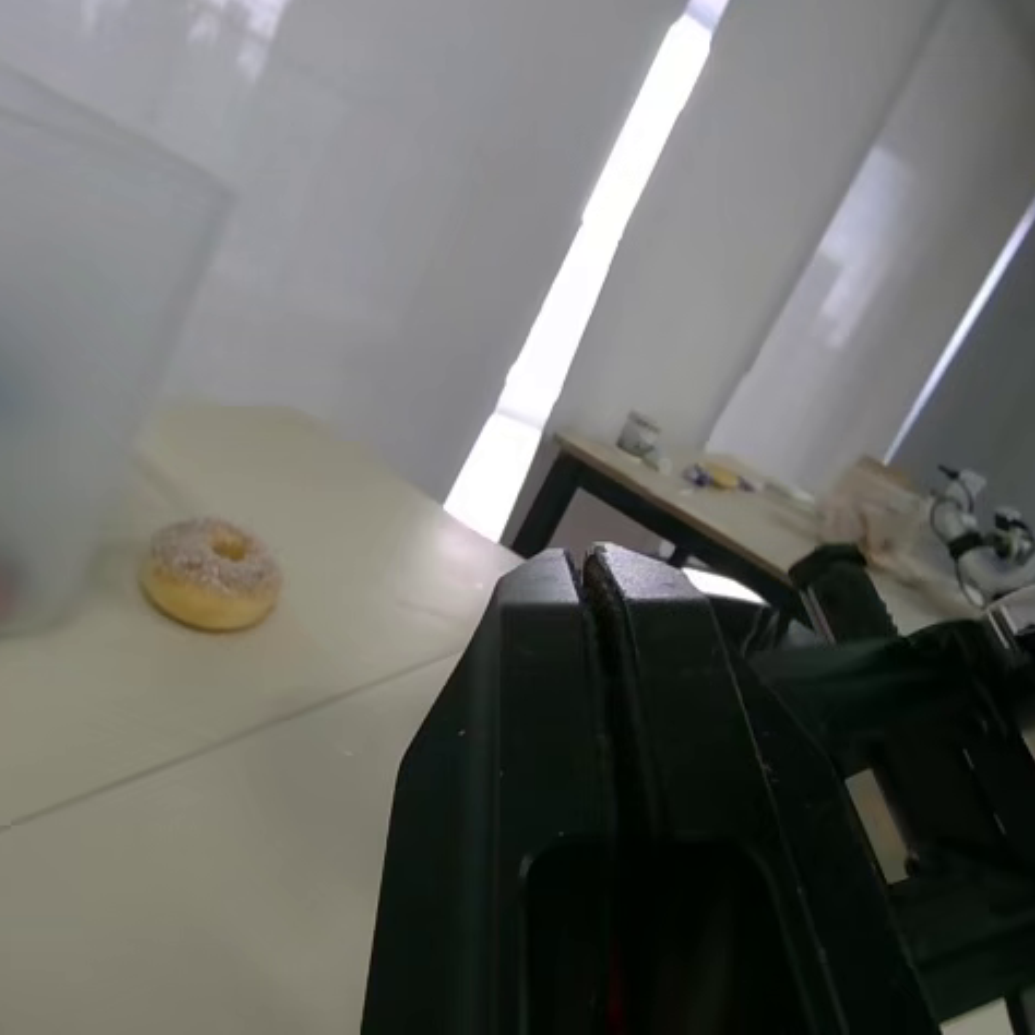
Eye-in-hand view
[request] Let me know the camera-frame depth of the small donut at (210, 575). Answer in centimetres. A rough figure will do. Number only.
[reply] 46
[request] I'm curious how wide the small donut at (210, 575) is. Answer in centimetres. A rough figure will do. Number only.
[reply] 7
